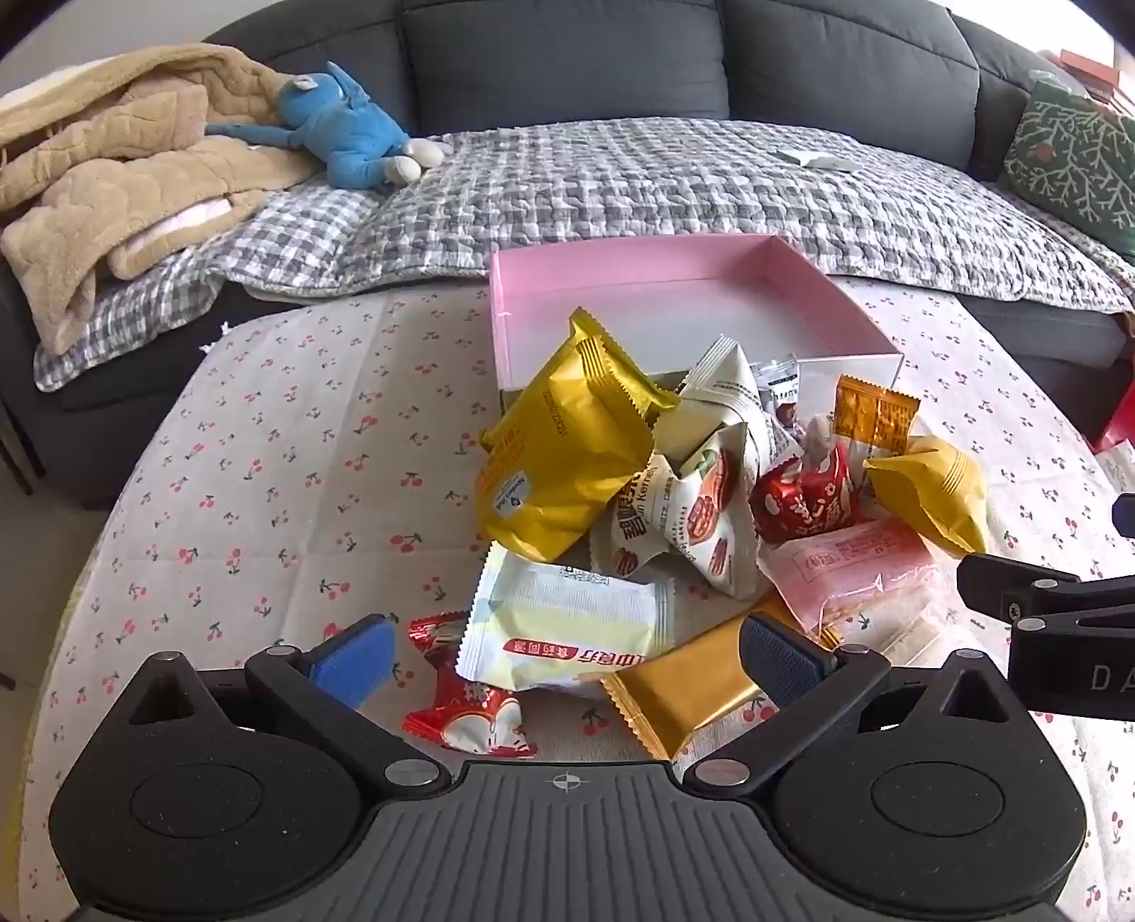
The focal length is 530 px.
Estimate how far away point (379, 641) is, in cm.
11.8
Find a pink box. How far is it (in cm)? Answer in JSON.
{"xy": [664, 296], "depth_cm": 41.5}
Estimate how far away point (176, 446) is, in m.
0.339
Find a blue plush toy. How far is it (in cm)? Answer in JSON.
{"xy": [328, 113], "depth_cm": 58.5}
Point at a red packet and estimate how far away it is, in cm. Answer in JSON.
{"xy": [474, 718], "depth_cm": 18.0}
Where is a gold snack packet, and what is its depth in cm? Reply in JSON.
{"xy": [573, 437], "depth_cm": 19.4}
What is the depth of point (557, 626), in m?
0.206
